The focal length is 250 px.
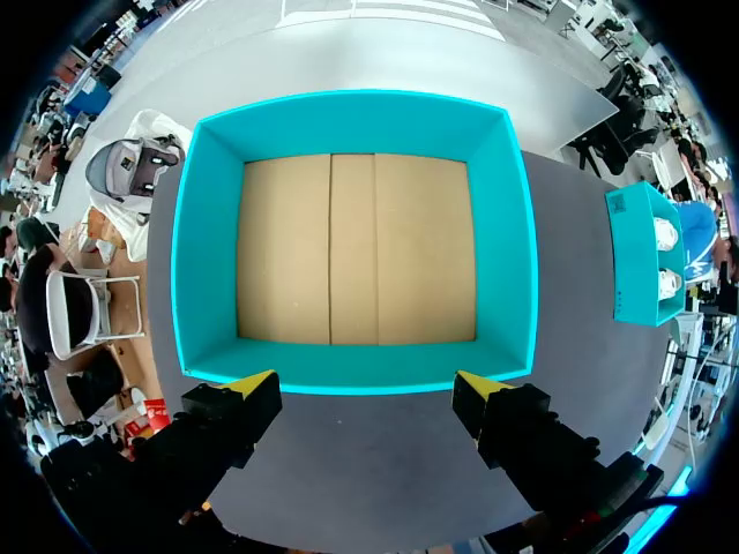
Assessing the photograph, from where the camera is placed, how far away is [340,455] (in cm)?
33.9

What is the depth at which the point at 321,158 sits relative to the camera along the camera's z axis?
0.33 metres

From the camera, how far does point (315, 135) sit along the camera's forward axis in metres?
0.28

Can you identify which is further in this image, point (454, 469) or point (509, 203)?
point (454, 469)

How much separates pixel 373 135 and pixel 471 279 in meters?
0.24

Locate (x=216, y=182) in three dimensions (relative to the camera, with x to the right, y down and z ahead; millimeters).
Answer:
(-200, -133, 260)

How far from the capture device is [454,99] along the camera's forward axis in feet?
0.63

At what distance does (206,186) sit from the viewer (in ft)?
0.79

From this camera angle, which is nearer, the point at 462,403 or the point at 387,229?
the point at 462,403

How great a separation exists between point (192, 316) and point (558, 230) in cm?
57.7

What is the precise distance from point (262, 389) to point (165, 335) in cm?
42.1

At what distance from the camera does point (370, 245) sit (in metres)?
0.33

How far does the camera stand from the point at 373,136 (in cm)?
28.2

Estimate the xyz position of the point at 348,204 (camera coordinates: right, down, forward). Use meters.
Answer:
(-0.026, -0.110, 0.330)

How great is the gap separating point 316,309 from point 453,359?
189 millimetres

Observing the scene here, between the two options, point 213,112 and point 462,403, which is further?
point 213,112

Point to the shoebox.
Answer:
(641, 255)

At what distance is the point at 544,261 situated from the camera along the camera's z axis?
0.34 m

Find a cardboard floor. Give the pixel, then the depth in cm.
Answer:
(359, 247), 33.1 cm
